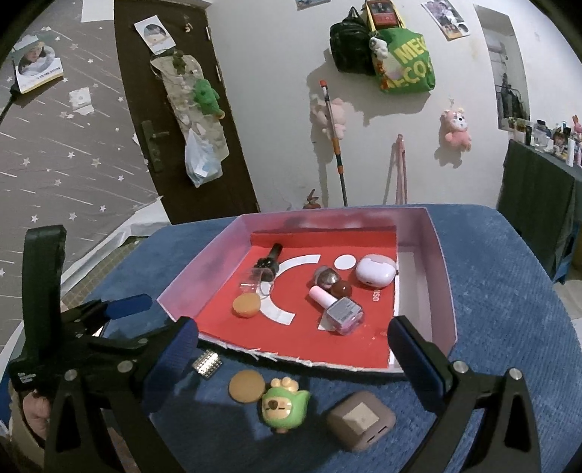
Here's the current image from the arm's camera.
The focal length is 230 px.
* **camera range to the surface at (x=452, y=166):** 113 centimetres
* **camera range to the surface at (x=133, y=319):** 32 centimetres
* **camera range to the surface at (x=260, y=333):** 26 centimetres
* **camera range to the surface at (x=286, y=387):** 17 centimetres
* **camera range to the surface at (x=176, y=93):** 94 centimetres
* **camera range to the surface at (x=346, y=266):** 33 centimetres
